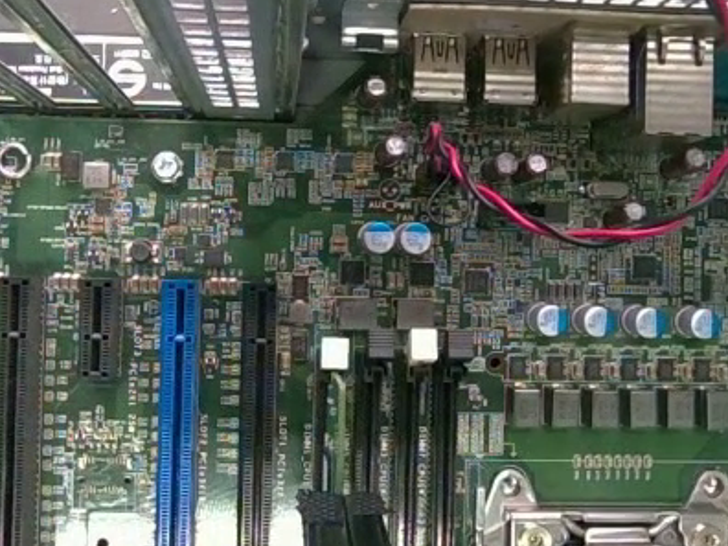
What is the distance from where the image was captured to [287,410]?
0.193 m

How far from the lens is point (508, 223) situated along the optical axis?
200mm

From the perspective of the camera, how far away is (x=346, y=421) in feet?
0.638

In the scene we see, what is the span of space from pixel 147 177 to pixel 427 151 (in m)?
0.074

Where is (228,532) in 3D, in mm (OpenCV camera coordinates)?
(-36, 69, 192)

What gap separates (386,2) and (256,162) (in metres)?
0.056

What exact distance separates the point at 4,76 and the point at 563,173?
0.144m

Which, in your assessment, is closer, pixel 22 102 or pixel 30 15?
pixel 30 15

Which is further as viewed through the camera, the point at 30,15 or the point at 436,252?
the point at 436,252

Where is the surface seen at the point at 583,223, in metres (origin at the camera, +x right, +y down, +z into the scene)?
(0.060, -0.014, 0.203)

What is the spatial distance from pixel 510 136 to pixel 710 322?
2.84 inches

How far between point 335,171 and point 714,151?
0.349 ft

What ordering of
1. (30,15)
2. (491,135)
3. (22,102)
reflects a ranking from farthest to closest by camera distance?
(491,135)
(22,102)
(30,15)

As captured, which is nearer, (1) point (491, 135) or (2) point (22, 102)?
(2) point (22, 102)

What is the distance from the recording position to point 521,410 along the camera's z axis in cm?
19.6

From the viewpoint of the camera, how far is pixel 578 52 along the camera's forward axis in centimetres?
17.3

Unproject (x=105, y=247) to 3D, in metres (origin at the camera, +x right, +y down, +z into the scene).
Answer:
(-0.069, -0.007, 0.187)

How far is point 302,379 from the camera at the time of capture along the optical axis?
0.194 meters

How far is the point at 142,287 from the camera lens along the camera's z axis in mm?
188

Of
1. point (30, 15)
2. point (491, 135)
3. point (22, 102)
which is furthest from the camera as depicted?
point (491, 135)

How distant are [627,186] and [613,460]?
0.246 feet

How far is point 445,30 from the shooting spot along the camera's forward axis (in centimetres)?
17.6

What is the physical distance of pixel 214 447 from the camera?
19.1 centimetres
